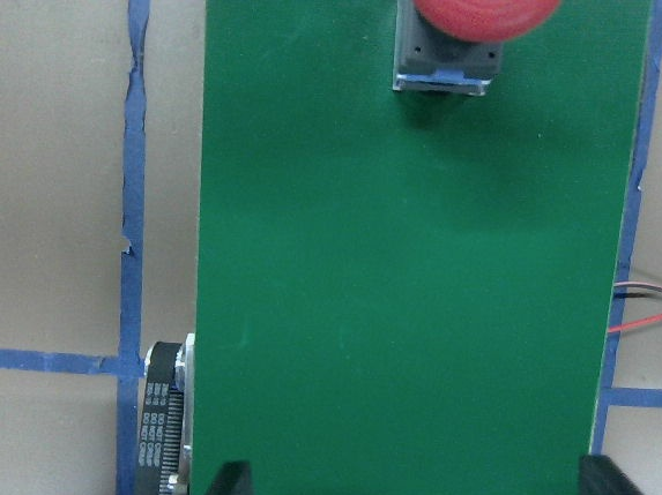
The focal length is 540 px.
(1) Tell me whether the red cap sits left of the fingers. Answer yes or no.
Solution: no
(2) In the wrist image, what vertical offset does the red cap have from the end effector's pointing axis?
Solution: up 12.5 centimetres
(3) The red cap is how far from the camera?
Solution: ~13.6 centimetres
